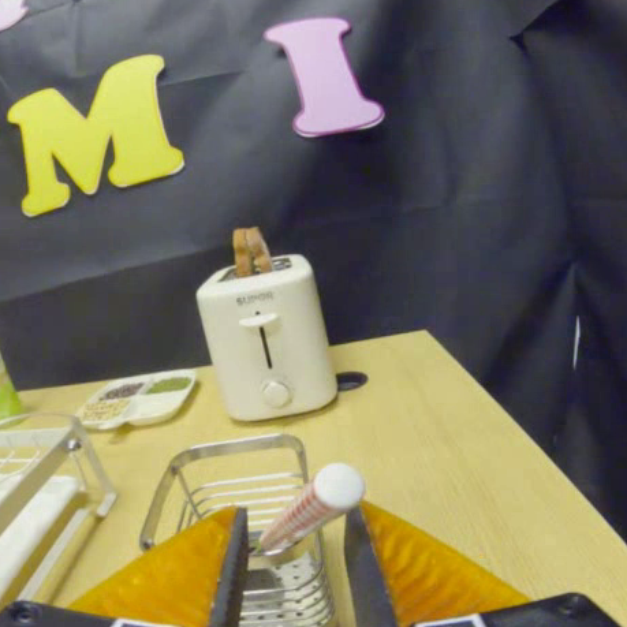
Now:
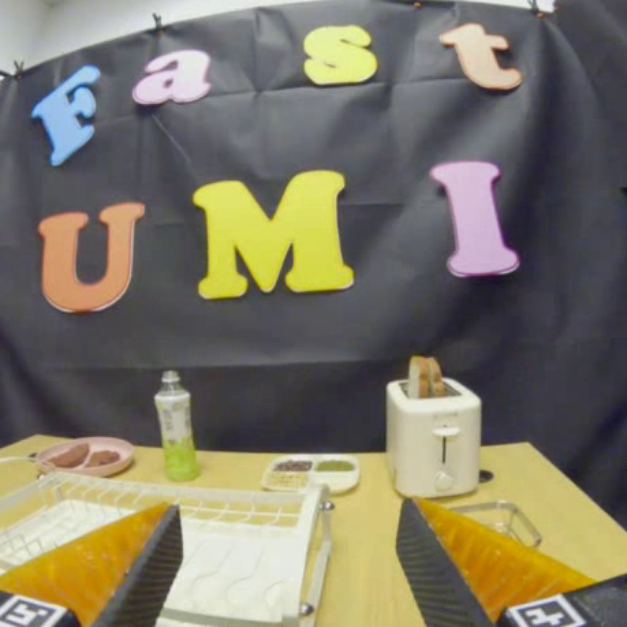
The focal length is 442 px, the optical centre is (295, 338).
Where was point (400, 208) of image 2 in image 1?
[233, 77]
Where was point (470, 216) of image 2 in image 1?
[316, 72]
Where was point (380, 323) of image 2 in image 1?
[221, 204]
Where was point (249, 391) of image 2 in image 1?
[88, 310]
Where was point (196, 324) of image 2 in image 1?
[26, 247]
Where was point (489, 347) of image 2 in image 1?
[365, 218]
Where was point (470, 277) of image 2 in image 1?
[324, 137]
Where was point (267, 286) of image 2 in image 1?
[90, 187]
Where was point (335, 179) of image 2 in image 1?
[153, 61]
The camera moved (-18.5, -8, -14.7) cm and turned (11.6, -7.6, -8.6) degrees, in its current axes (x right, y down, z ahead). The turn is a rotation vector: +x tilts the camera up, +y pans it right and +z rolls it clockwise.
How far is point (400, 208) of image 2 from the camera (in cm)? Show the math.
Same point in image 1: (233, 77)
Lens distortion: too large to triangulate
Depth by eye ≈ 91.1 cm
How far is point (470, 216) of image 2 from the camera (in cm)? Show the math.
Same point in image 1: (316, 72)
Lens distortion: too large to triangulate
Depth by eye ≈ 89.1 cm
